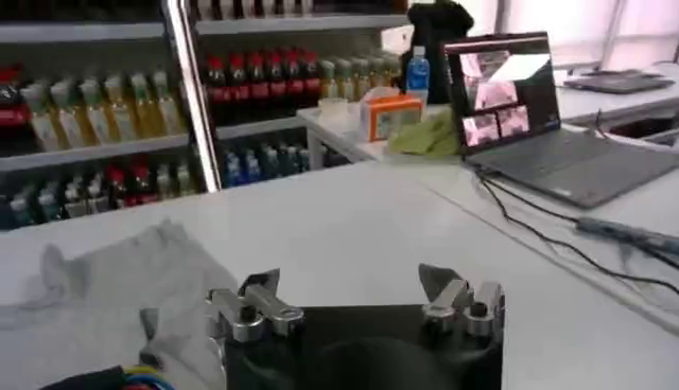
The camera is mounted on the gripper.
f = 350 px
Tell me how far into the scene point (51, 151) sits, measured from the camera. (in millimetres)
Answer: 1117 millimetres
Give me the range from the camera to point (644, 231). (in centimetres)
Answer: 43.4 centimetres
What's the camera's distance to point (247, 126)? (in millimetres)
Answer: 1317 millimetres
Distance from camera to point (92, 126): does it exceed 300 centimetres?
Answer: no
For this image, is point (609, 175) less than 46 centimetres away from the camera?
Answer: no
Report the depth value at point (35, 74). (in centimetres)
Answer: 127.4 centimetres
